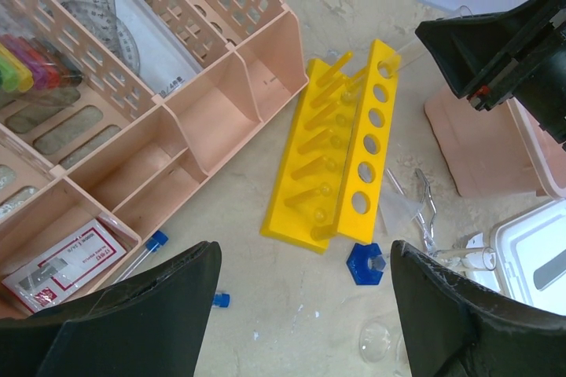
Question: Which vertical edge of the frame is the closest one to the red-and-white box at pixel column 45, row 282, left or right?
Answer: Left

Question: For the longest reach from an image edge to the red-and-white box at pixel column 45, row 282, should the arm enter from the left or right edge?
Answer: Right

